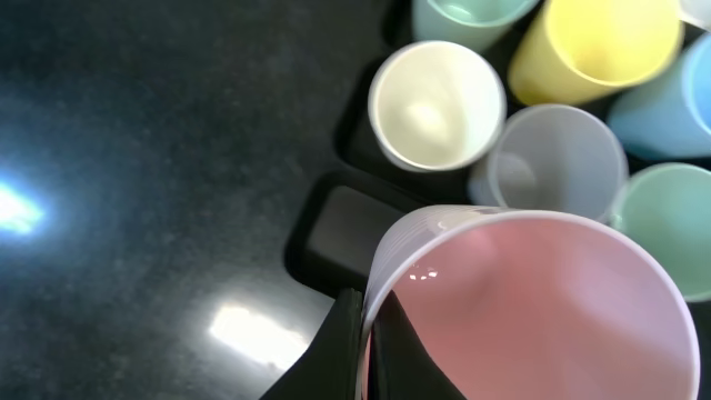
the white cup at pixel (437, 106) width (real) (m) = 0.079
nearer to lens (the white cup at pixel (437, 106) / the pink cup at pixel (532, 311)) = pink cup
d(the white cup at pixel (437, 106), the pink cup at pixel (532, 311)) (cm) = 15.1
